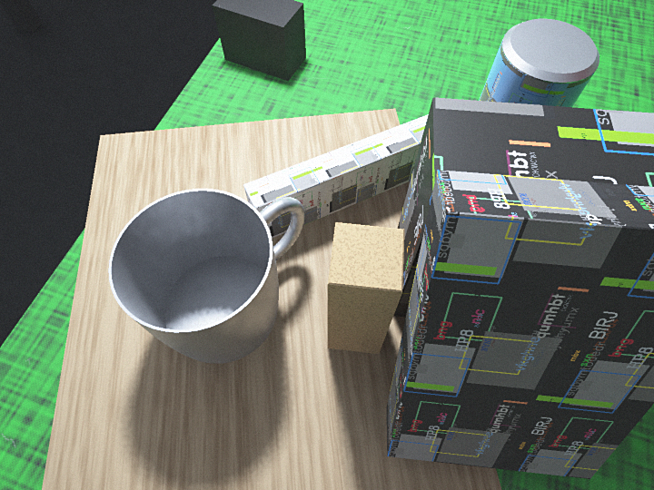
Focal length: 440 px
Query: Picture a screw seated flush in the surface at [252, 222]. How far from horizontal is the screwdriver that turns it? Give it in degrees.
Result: 1
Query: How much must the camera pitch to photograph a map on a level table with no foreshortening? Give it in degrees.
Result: 29
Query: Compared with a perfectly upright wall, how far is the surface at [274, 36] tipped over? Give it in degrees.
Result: 0
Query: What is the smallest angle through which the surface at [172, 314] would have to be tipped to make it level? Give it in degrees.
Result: 0
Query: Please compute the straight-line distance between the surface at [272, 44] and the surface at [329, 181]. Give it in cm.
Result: 18.2
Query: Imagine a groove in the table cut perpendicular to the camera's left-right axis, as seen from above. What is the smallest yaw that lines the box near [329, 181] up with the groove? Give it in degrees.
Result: 64
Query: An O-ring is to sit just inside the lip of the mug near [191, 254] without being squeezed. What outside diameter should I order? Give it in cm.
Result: 9.2
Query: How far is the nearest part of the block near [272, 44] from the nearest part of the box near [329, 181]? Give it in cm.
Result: 14.5
